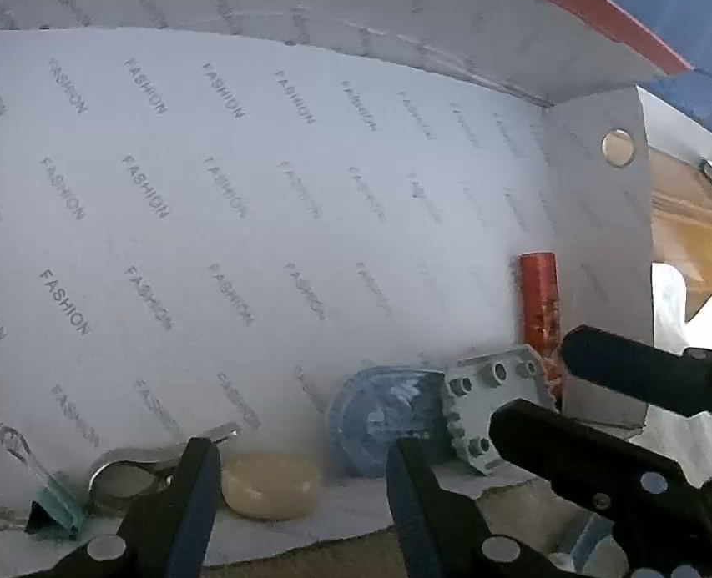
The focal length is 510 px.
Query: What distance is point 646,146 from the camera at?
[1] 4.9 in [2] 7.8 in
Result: [2]
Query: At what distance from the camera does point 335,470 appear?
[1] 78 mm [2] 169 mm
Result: [2]
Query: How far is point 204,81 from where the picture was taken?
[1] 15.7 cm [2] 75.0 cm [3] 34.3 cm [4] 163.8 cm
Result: [1]
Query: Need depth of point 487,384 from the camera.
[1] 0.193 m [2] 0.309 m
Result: [1]
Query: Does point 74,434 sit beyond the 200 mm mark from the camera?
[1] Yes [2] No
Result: [2]
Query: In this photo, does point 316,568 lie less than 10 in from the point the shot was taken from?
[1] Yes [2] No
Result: [1]
